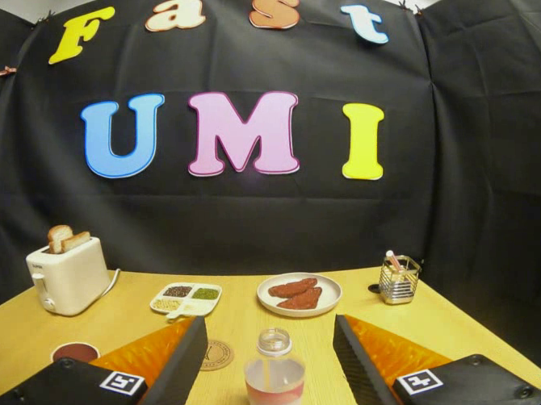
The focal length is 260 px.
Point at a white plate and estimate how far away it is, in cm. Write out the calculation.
Pixel: (331, 290)
Endpoints: (257, 294), (341, 294)
Apparent span = 341 - 257 = 84 px
Actual span: about 19.6 cm
Distance = focal length * actual span / apparent span = 260 * 19.6 / 84 = 60.7 cm
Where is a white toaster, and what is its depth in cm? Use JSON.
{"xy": [69, 273], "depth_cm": 42.7}
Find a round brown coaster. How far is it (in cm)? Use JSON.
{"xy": [220, 352], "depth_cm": 36.3}
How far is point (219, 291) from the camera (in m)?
0.608
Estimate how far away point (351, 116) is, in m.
0.801
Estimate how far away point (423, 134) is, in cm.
84.2
